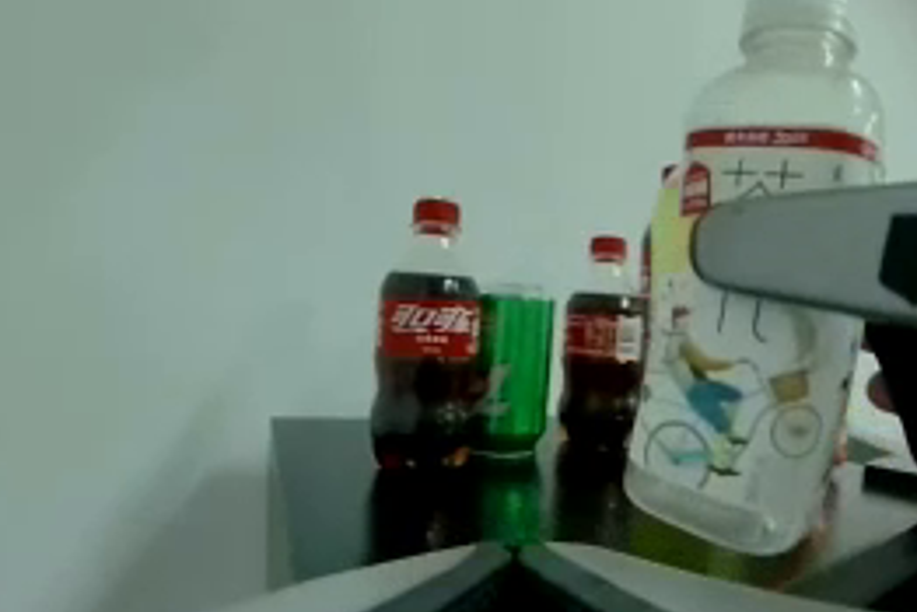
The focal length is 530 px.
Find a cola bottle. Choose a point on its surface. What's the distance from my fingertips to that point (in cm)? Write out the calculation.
Where the fingertips would meet: pixel (552, 534), depth ≈ 11.0 cm
Cola bottle: pixel (428, 299), depth ≈ 29.9 cm
Ahead = object depth - fingertip depth = 29.9 - 11.0 = 18.9 cm
Right of the fingertips ≈ -5.8 cm
Down from the fingertips ≈ -4.9 cm
Straight-line distance = √(ahead² + right² + down²) = √(18.9² + (-5.8)² + (-4.9)²) = 20.4 cm
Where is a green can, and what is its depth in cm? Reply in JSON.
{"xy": [516, 316], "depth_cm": 35.2}
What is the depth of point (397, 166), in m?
0.52
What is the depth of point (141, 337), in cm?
40.1
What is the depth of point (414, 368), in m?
0.30
